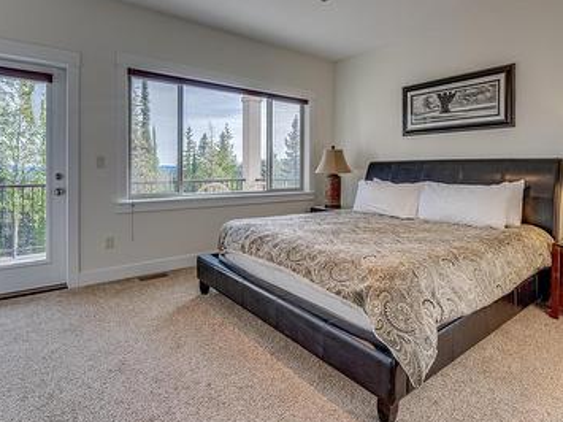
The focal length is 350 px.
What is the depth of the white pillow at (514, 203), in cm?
289.3
